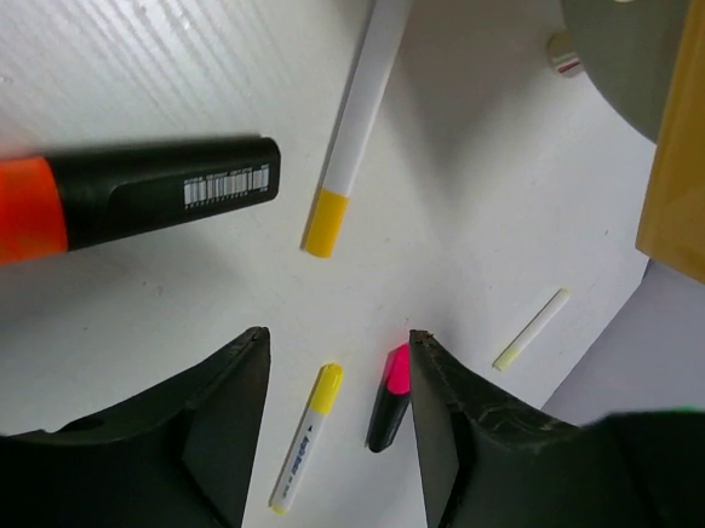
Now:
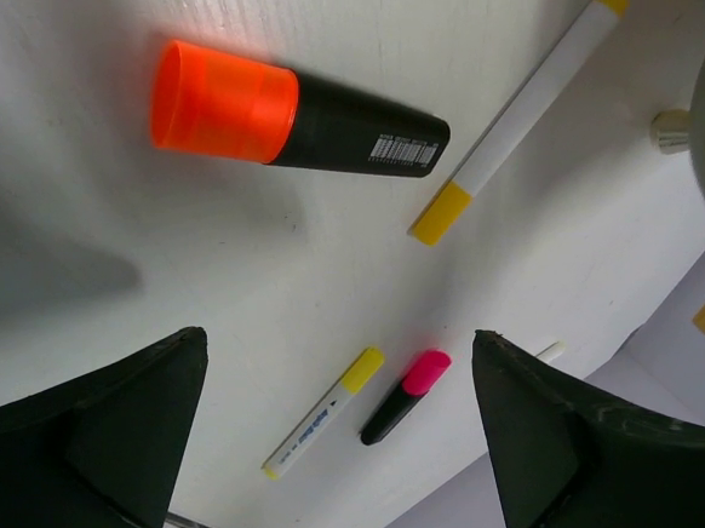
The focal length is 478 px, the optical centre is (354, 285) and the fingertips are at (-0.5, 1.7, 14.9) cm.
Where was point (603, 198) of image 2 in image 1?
[530, 139]
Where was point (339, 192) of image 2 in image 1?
[193, 241]
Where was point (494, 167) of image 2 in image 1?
[356, 164]
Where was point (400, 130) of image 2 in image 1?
[208, 168]
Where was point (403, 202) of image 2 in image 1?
[276, 225]
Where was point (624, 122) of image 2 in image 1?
[515, 57]
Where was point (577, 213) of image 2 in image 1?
[505, 164]
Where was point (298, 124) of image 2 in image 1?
[70, 204]
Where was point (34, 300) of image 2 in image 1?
out of view
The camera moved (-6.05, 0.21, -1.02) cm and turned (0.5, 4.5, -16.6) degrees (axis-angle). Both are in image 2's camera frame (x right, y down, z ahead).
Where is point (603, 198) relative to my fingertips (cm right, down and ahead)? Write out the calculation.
In image 1: (530, 139)
Lens distortion: small
With the camera's turn undone = (530, 139) rotated by (-0.5, -4.5, 16.6) degrees = (521, 197)
Disparity in x = 521 - 603 = -82 px
Pixels from centre = 521 - 354 = 167 px
Depth = (focal length × move right - pixels from centre × move ahead) / disparity = (478 × (-6.05) - 167 × (-1.02)) / (-82) = (-2891.9 - (-170.34)) / (-82) = -2721.56 / (-82) = 33.2 cm
Right of the camera ≈ 17.5 cm
Down from the camera ≈ -6.2 cm
Offset = (right, down, depth) - fingertips = (17.5, -6.2, 33.2) - (-0.5, 1.7, 14.9) = (18.0, -7.9, 18.3) cm
Is that point where the fingertips would close? no
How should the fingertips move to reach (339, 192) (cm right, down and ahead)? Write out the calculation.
In image 1: (193, 241)
Lens distortion: small
With the camera's turn undone = (193, 241) rotated by (-0.5, -4.5, 16.6) degrees = (170, 193)
Disparity in x = 170 - 339 = -169 px
Pixels from centre = 170 - 354 = -184 px
Depth = (focal length × move right - pixels from centre × move ahead) / disparity = (478 × (-6.05) - (-184) × (-1.02)) / (-169) = (-2891.9 - 187.68) / (-169) = -3079.58 / (-169) = 18.2 cm
Right of the camera = (x - centre x) × depth / focal length = (339 - 354) × 18.2 / 478 = -0.6 cm
Down from the camera = (y - centre y) × depth / focal length = (192 - 285) × 18.2 / 478 = -3.5 cm
Offset = (right, down, depth) - fingertips = (-0.6, -3.5, 18.2) - (-0.5, 1.7, 14.9) = (-0.1, -5.2, 3.3) cm
Is that point where the fingertips would close? no
